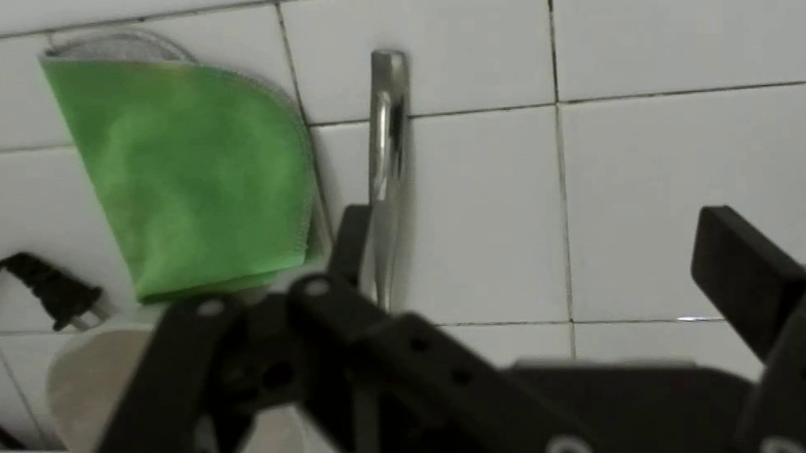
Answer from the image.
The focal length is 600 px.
I'm about to grab the folded green cloth at (199, 175). How wide is it (cm)?
10.4 centimeters
How far is the folded green cloth at (199, 175) located from the shiny metal utensil at (387, 108) (cm)?
8.9 centimeters
What's the distance from my viewpoint to the shiny metal utensil at (387, 108) (cm)?
25.7 centimeters
